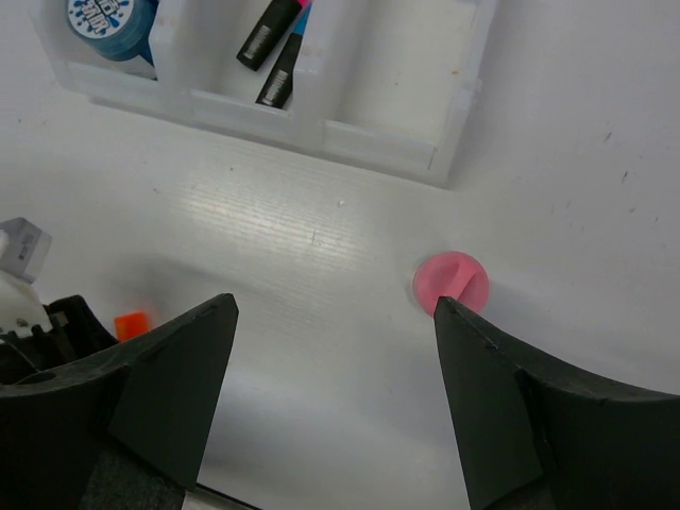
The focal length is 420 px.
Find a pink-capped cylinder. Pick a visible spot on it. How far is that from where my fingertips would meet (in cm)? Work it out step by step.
Where the fingertips would meet: at (333, 305), depth ≈ 14.9 cm
Pink-capped cylinder: at (452, 283), depth ≈ 22.6 cm
Forward = object depth − fingertip depth = 22.6 − 14.9 = 7.7 cm
Right of the fingertips ≈ 6.1 cm
Down from the fingertips ≈ -0.2 cm
Total distance = √(forward² + right² + down²) = √(7.7² + 6.1² + (-0.2)²) = 9.8 cm
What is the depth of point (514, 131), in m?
0.358
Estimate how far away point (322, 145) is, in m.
0.347
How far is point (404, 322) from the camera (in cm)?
35.7
